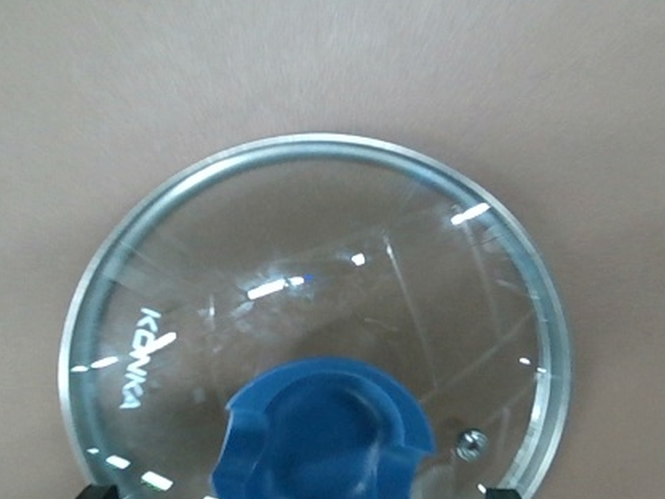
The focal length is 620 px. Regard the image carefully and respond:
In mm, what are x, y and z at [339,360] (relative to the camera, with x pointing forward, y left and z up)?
(169, -2, -31)

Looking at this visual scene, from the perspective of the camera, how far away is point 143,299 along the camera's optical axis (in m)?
0.207

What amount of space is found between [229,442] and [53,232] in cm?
9.2

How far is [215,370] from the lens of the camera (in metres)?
0.212

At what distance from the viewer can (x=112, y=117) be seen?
0.644 feet

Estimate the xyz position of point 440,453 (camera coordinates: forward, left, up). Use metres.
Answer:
(0.219, -0.039, -0.073)

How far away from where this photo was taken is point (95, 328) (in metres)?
0.208

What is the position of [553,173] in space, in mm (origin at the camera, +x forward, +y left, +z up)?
(202, -73, 25)

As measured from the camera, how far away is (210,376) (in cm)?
21.3

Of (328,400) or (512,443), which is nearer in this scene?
(328,400)

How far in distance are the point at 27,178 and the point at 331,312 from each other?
0.351 feet

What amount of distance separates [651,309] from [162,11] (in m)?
0.188

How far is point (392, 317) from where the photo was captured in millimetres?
210

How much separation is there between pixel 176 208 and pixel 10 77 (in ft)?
0.210

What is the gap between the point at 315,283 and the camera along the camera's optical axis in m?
0.207

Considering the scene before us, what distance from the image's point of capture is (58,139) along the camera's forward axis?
0.647 feet

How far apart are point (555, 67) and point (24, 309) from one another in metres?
0.190

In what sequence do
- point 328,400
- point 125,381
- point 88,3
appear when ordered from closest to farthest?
1. point 328,400
2. point 88,3
3. point 125,381

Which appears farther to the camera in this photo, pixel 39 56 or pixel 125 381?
pixel 125 381

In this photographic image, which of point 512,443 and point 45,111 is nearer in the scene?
point 45,111

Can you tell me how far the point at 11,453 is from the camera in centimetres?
21.7

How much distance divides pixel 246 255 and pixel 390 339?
0.056m

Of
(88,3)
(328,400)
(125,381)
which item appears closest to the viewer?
(328,400)
